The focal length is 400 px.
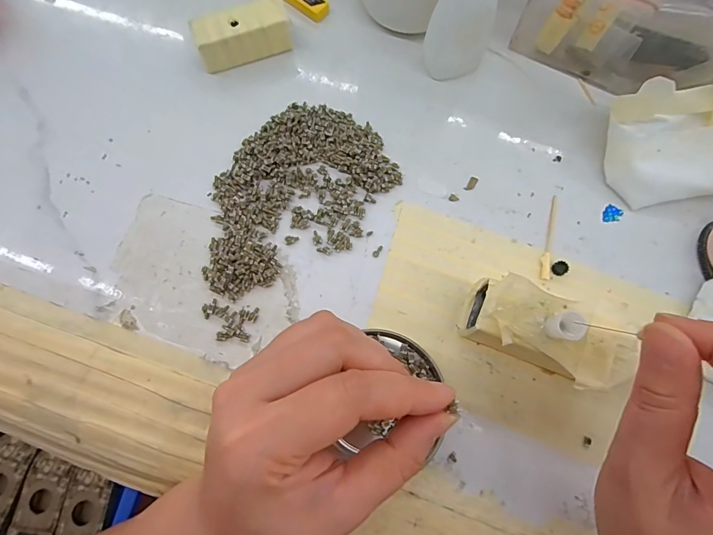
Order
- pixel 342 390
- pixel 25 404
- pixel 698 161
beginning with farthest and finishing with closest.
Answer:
pixel 698 161 > pixel 25 404 > pixel 342 390

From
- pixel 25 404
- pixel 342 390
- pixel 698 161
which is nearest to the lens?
pixel 342 390

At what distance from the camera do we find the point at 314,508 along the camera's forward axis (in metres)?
0.15

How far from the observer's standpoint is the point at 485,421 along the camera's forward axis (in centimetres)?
22.5

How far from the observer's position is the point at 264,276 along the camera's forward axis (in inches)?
9.55

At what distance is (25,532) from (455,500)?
0.51 m

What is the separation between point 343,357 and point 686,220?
25.7cm

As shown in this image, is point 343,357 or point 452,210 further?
point 452,210

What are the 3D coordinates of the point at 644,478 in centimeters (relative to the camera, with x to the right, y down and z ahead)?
(10.2, 7.5, 14.1)

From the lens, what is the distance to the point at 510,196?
10.44 inches

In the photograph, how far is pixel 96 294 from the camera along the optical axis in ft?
0.80

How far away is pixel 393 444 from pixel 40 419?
201 mm

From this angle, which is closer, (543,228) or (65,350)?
(65,350)

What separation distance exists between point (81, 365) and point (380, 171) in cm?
21.1

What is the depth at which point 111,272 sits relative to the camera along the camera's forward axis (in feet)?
0.81

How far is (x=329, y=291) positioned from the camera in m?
0.25

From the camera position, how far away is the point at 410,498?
0.21 meters

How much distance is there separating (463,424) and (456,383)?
0.02 meters

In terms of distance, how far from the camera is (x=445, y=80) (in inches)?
11.41

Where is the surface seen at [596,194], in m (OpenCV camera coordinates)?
(0.161, -0.049, 0.267)

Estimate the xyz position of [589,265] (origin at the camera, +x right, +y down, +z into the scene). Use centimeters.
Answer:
(14.7, -0.2, 25.2)

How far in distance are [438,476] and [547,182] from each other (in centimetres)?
19.7

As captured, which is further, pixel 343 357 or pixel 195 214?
pixel 195 214
